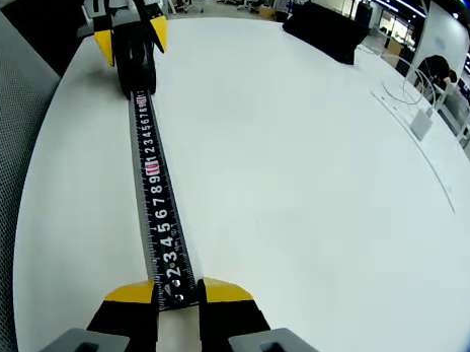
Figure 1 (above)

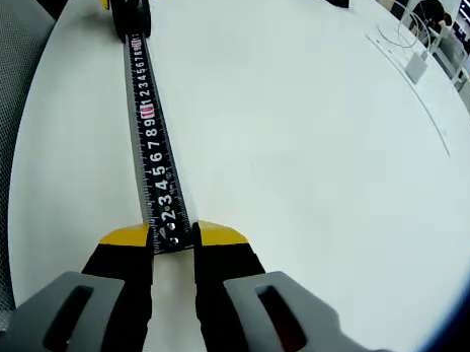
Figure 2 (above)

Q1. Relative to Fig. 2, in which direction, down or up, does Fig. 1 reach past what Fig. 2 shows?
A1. up

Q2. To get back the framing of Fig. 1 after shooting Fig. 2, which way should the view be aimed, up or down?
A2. up

